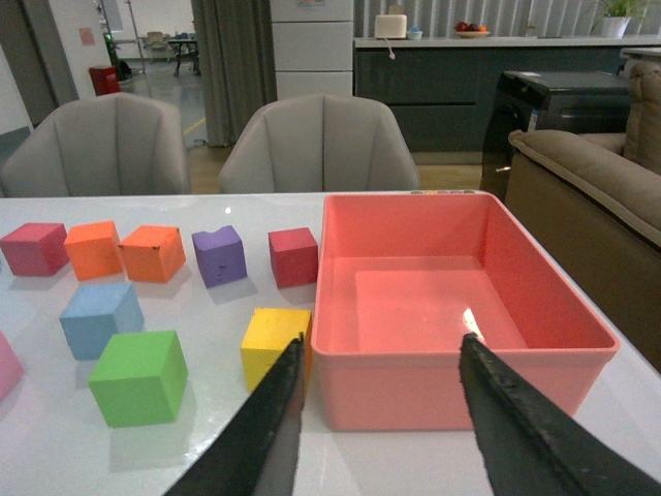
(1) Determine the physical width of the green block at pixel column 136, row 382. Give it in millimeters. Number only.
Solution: 94
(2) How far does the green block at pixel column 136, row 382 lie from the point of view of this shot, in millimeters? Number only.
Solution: 361
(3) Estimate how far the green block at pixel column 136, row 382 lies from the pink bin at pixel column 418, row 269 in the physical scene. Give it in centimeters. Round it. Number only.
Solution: 41
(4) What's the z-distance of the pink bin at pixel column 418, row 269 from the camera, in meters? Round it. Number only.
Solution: 0.62
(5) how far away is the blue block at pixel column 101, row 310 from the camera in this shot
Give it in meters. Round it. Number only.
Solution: 0.44
